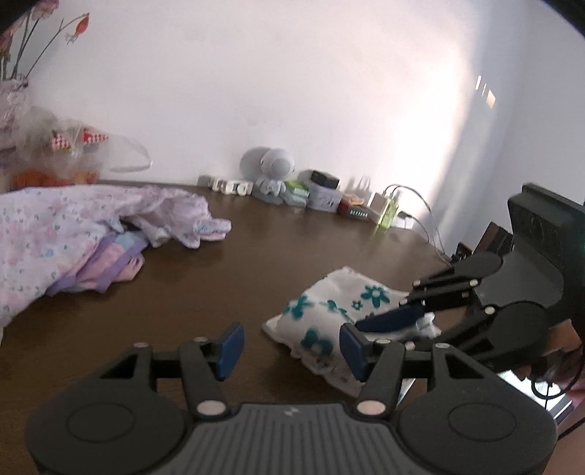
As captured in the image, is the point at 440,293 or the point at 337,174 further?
the point at 337,174

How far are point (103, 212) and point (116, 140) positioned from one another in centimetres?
27.6

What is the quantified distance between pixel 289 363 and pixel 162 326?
12.8cm

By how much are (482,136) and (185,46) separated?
4.367ft

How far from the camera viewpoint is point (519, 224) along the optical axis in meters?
0.163

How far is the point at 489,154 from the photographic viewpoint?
1.110 m

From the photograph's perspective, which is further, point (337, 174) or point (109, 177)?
point (337, 174)

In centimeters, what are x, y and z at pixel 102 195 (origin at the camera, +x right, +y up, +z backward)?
(-26.2, 9.7, -29.9)

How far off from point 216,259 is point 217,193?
308mm

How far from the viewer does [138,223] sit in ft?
1.070

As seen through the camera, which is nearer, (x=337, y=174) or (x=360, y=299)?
(x=360, y=299)

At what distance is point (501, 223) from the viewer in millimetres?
1208

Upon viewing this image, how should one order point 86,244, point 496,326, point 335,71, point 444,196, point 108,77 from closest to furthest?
1. point 496,326
2. point 86,244
3. point 108,77
4. point 335,71
5. point 444,196

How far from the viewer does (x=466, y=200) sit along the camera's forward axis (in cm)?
121.5

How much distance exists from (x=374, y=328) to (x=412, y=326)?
0.033m

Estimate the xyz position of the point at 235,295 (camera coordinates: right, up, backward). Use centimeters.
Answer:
(-6.9, -3.5, -31.7)

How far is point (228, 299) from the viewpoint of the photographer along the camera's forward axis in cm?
30.5

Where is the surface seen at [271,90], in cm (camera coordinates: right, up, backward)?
(-5.4, 43.4, -57.4)

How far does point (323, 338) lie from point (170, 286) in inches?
7.10

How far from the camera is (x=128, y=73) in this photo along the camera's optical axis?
0.400 m

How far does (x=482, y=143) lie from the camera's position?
1.036 m

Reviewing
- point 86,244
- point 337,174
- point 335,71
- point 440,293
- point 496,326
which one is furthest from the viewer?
point 337,174

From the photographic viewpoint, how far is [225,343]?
0.365 feet
